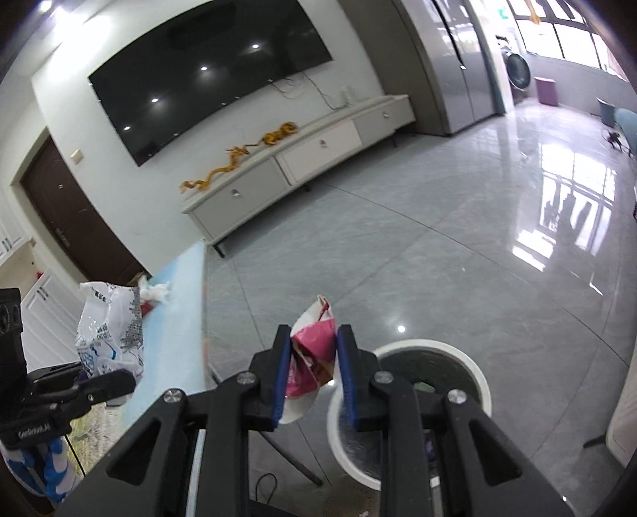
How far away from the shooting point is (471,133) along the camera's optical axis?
138.6cm

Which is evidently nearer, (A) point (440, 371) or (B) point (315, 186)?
(A) point (440, 371)

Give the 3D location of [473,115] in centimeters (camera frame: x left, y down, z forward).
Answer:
(-128.3, -123.9, 138.8)

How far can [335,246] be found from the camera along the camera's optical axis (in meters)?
1.076

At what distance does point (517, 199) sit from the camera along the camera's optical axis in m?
0.775

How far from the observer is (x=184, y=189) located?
1301 mm

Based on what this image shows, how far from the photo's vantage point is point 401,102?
1454 mm

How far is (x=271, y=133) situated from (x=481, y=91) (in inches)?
71.67

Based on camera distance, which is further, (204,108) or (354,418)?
(204,108)

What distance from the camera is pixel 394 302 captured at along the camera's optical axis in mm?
742

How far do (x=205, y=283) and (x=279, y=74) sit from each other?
62.59 inches

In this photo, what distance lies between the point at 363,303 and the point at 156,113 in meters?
1.584

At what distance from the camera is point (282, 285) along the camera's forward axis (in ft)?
3.432

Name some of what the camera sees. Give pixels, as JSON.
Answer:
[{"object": "bin", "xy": [469, 358]}]

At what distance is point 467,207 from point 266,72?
1.460 meters

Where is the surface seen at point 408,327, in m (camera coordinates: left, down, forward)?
(-0.270, 0.173, 0.658)

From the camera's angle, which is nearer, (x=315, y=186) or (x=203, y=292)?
(x=203, y=292)

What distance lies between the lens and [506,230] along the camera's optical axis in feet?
2.326
